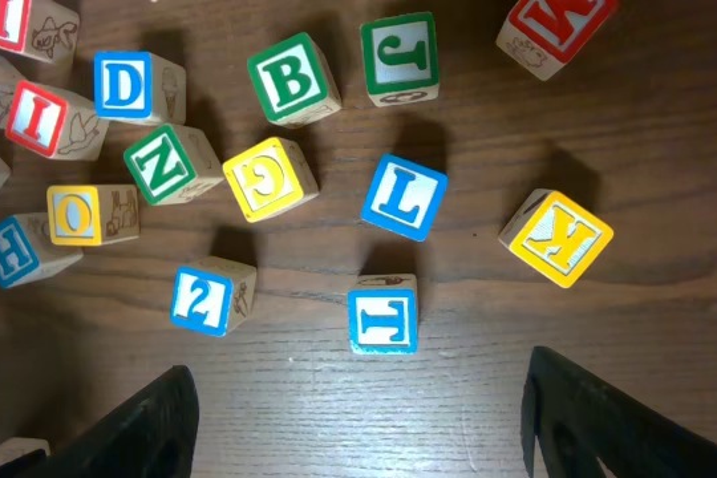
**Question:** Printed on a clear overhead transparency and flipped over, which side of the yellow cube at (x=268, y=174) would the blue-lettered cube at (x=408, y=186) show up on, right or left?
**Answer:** left

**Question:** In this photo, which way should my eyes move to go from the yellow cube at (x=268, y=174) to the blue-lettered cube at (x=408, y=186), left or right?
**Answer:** right

